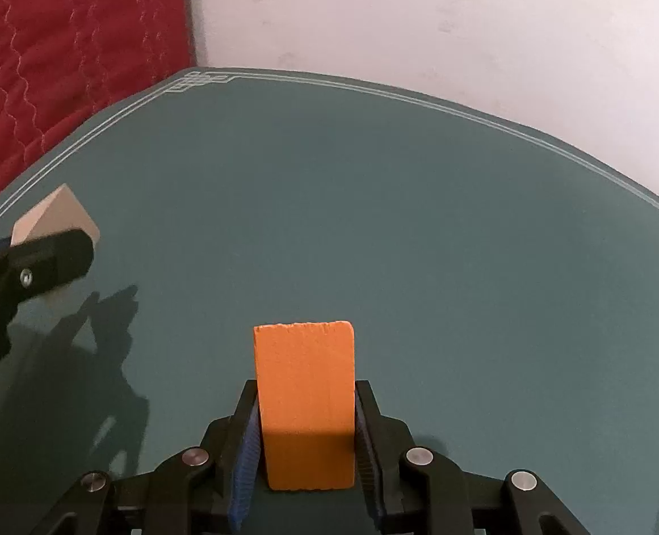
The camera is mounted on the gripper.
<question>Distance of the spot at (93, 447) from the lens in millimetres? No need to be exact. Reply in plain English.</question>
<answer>Roughly 104 millimetres from the viewpoint.</answer>
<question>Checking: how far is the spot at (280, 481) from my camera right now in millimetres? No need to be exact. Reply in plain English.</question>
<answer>Depth: 98 millimetres.</answer>
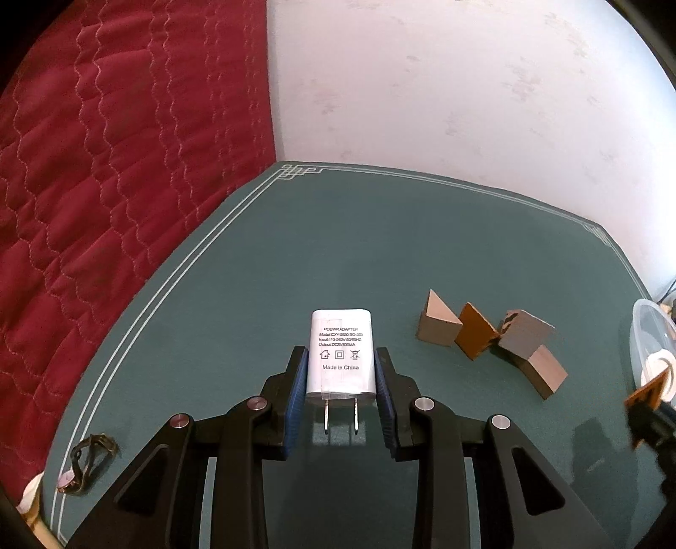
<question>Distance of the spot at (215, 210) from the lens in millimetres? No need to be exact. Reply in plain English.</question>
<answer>Roughly 343 millimetres from the viewpoint.</answer>
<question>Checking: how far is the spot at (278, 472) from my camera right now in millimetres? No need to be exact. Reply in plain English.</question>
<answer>Depth: 123 millimetres.</answer>
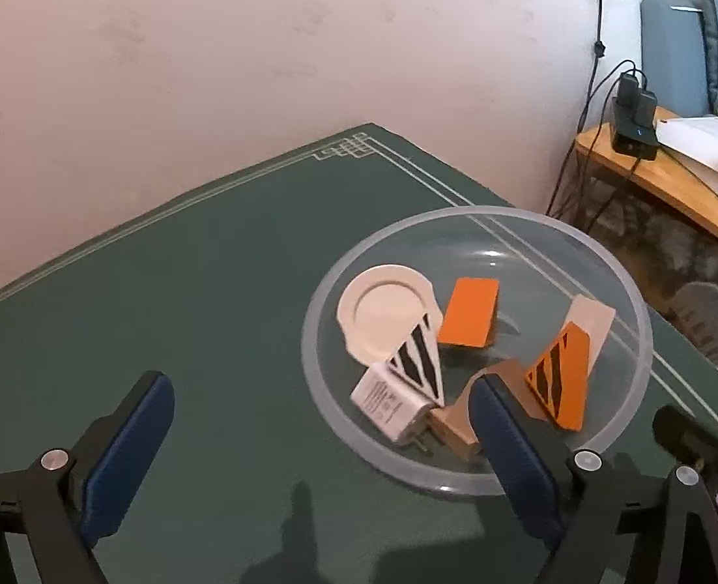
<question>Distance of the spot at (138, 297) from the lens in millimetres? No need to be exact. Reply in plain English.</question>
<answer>Roughly 365 millimetres from the viewpoint.</answer>
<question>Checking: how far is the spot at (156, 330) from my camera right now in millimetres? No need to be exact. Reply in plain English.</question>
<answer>Depth: 328 millimetres.</answer>
